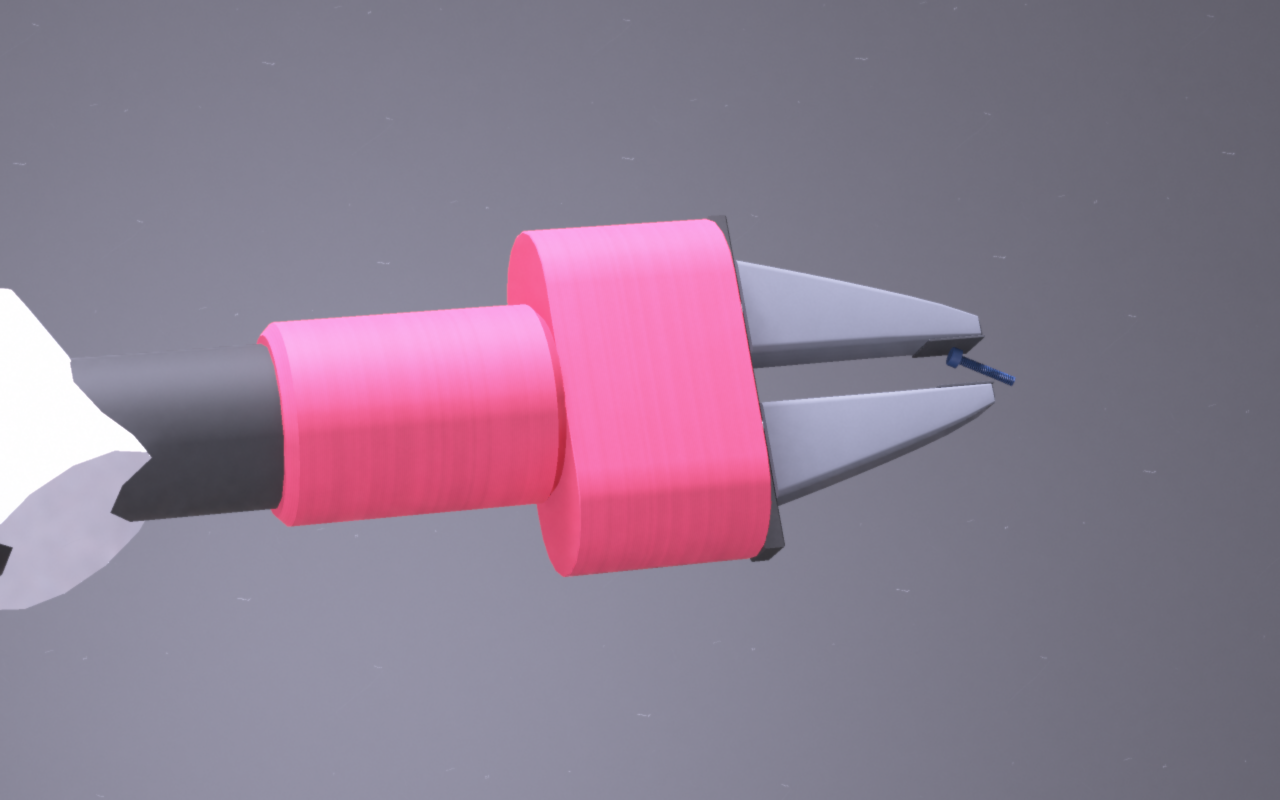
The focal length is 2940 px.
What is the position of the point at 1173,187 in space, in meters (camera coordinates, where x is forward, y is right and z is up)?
(1.910, 0.346, 0.138)

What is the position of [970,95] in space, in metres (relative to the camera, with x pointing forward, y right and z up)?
(1.943, 0.218, 0.201)

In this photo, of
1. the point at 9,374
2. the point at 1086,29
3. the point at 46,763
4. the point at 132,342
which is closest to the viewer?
the point at 9,374

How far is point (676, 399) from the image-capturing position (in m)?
0.789

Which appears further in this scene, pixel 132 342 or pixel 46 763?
pixel 132 342

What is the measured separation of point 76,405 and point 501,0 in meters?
1.260

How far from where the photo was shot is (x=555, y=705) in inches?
67.66

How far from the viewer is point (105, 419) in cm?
74.8

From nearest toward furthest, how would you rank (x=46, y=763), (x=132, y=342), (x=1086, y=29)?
1. (x=46, y=763)
2. (x=132, y=342)
3. (x=1086, y=29)

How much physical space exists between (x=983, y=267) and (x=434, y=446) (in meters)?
1.144

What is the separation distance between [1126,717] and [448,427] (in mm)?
1026

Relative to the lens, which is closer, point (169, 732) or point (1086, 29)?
point (169, 732)

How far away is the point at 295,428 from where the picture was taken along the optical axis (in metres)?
0.758

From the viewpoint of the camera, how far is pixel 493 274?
6.121ft

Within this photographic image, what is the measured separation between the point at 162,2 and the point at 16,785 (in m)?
0.563

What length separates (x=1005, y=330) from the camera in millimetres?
1853

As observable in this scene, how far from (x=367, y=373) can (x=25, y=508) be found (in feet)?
0.313

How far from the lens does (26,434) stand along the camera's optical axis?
28.87 inches

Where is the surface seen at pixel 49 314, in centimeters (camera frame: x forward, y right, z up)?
(184.4, -37.0, 5.4)

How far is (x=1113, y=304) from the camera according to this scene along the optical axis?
6.117 feet

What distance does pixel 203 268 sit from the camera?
73.35 inches

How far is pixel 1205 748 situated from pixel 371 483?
1.041 m

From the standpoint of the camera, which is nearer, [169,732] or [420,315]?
[420,315]
